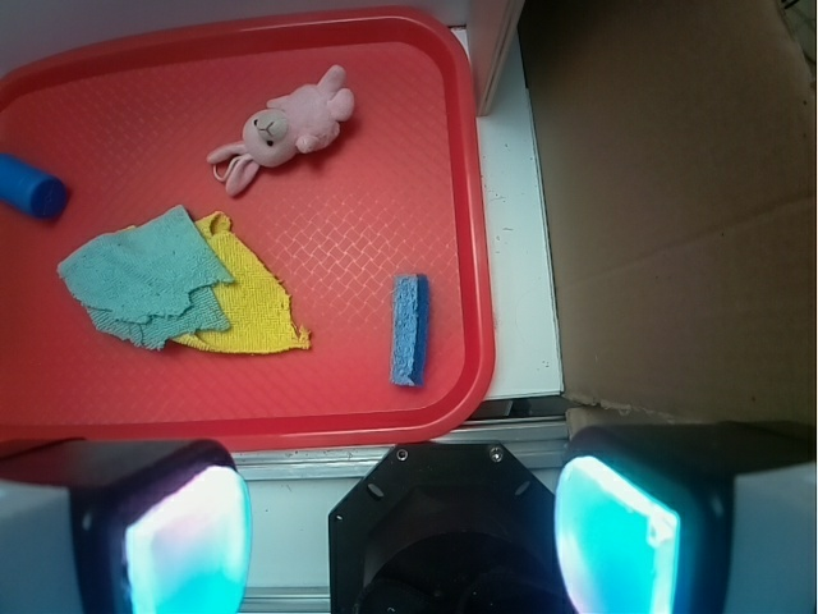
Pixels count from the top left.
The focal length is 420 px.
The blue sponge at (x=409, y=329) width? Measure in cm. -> 2 centimetres
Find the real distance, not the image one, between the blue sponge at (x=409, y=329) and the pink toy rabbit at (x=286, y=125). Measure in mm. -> 158 millimetres
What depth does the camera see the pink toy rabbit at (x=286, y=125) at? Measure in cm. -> 28 centimetres
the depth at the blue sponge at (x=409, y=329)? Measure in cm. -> 28 centimetres
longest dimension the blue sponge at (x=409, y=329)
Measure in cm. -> 7 centimetres
